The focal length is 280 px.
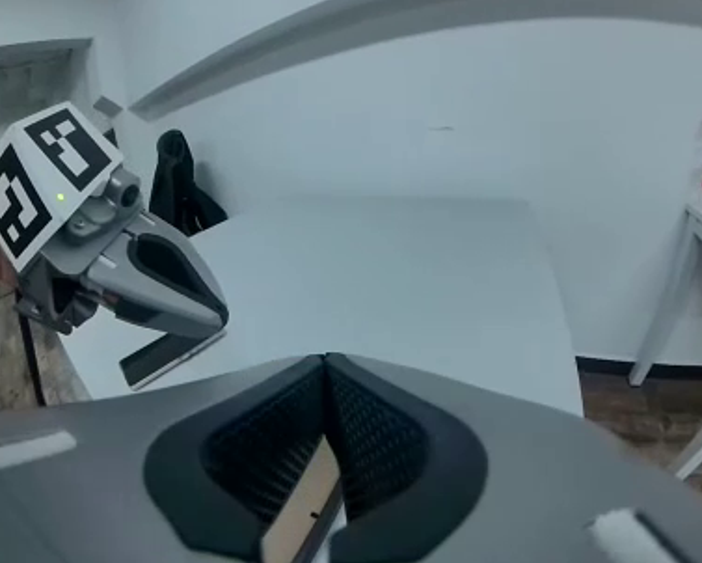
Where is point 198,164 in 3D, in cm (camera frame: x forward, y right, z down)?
(151.6, -96.4, -70.2)

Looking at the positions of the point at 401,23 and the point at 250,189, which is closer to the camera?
the point at 401,23

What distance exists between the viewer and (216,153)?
138.4 cm

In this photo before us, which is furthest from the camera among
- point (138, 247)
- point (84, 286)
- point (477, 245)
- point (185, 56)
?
point (185, 56)

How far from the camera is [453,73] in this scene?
708 mm

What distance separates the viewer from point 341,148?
102.8cm

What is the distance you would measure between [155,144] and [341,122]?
5.246ft

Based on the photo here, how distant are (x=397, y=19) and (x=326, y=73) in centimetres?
33.5

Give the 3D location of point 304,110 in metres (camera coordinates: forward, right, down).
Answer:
(1.007, -0.189, -0.695)

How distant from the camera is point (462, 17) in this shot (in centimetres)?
59.4

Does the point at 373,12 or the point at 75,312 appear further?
the point at 373,12

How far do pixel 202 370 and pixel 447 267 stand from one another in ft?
1.42

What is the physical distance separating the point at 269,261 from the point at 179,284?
0.41m

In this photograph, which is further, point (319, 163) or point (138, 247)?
point (319, 163)

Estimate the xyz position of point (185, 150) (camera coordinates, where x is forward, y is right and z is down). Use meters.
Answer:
(1.233, -0.882, -0.665)

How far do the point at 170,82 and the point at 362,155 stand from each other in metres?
1.29

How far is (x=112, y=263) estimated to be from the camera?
0.477ft

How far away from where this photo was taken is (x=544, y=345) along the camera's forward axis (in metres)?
0.32

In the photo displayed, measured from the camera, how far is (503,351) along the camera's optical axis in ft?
1.09

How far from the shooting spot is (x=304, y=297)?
47.9cm

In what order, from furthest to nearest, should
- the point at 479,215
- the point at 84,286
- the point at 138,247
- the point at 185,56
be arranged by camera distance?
1. the point at 185,56
2. the point at 479,215
3. the point at 138,247
4. the point at 84,286

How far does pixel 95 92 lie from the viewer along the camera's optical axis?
4.396 feet

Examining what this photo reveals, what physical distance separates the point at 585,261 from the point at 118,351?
1264 millimetres
